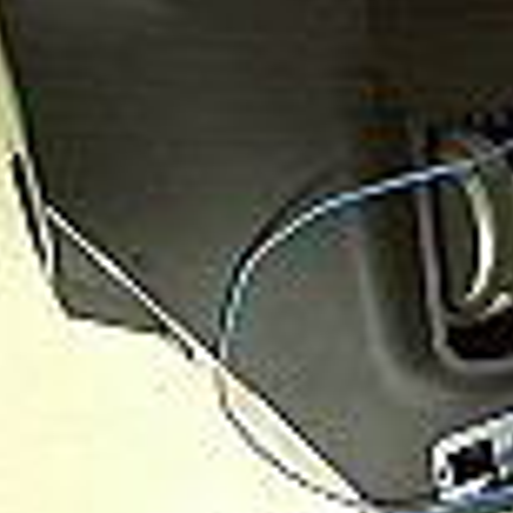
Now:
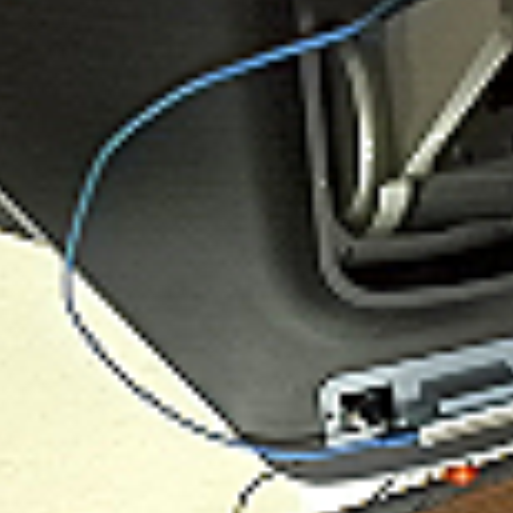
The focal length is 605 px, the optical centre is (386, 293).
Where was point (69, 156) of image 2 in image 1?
[217, 272]
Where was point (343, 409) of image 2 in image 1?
[452, 466]
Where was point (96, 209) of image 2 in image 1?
[243, 313]
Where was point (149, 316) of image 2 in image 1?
[288, 402]
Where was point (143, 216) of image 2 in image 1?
[280, 316]
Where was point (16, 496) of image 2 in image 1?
out of view
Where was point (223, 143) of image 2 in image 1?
[343, 245]
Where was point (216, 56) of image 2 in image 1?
[334, 170]
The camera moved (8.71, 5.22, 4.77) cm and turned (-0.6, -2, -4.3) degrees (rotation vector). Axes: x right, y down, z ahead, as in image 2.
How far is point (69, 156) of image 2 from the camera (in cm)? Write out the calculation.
Same point in image 1: (217, 272)
Lens distortion: small
Without the rotation = (217, 272) rotated by (0.6, 2, 4.3) degrees = (242, 254)
Parallax in x = 242 − 69 = 173 px
Pixels from centre = 242 − 386 = -144 px
Depth = (focal length × move right − pixels from centre × move ahead) ÷ parallax = (605 × 8.71 − (-144) × 4.77) ÷ 173 = (5269.55 − (-686.88)) ÷ 173 = 5956.43 ÷ 173 = 34.4 cm
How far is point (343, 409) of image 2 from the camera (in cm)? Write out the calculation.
Same point in image 1: (452, 466)
Lens distortion: small
Without the rotation = (452, 466) rotated by (0.6, 2, 4.3) degrees = (460, 465)
Parallax in x = 460 − 343 = 117 px
Pixels from centre = 460 − 386 = 74 px
Depth = (focal length × move right − pixels from centre × move ahead) ÷ parallax = (605 × 8.71 − 74 × 4.77) ÷ 117 = (5269.55 − 352.98) ÷ 117 = 4916.57 ÷ 117 = 42.0 cm
